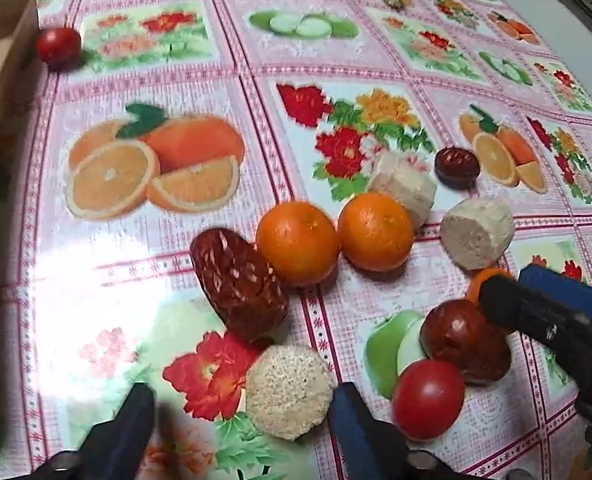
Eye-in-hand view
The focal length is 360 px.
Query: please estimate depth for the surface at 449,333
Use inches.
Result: ~5.4 inches
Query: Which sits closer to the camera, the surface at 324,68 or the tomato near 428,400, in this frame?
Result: the tomato near 428,400
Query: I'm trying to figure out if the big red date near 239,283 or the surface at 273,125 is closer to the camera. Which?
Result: the big red date near 239,283
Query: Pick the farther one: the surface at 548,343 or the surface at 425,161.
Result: the surface at 425,161
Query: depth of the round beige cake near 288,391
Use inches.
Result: ~4.4 inches
